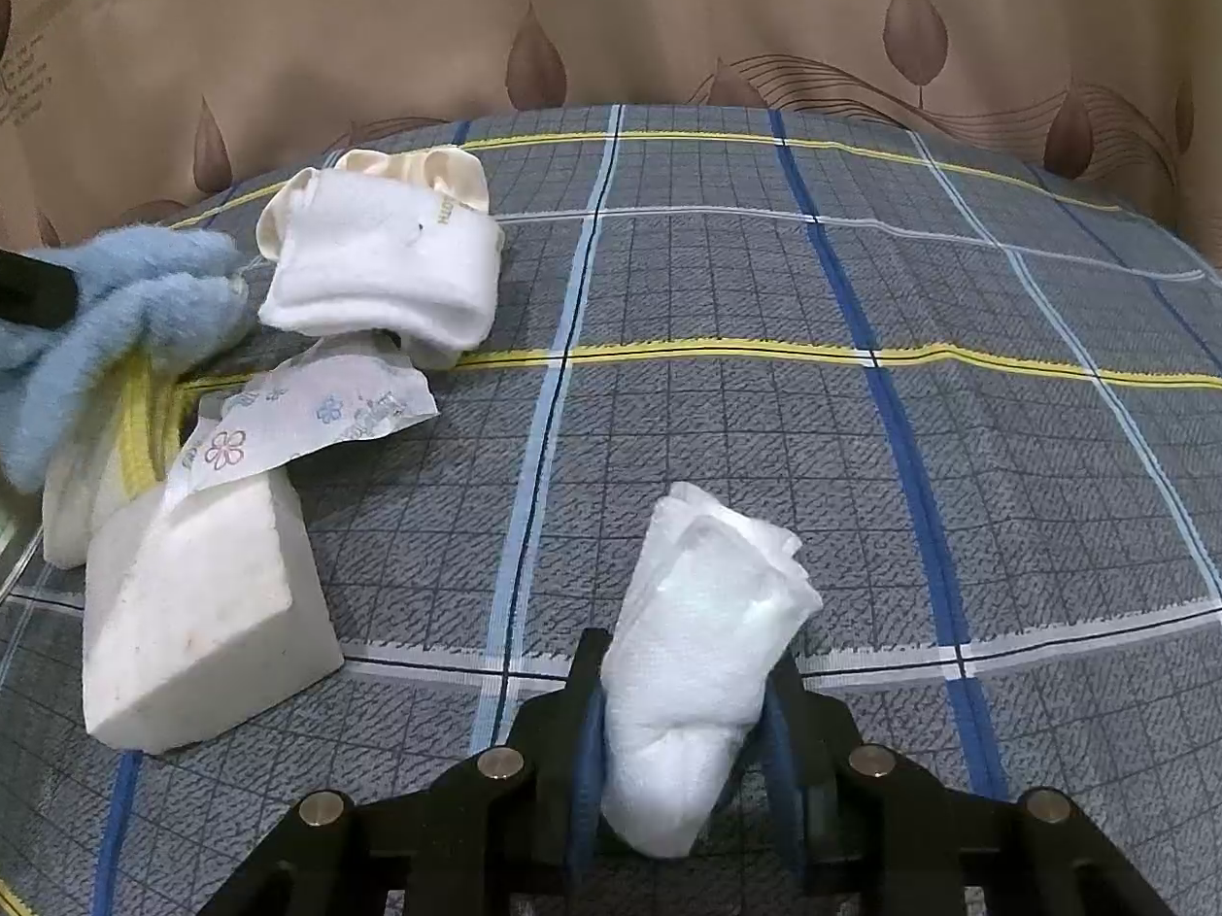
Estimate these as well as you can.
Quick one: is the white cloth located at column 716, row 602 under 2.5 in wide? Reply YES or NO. YES.
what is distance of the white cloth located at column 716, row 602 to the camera About 0.094 m.
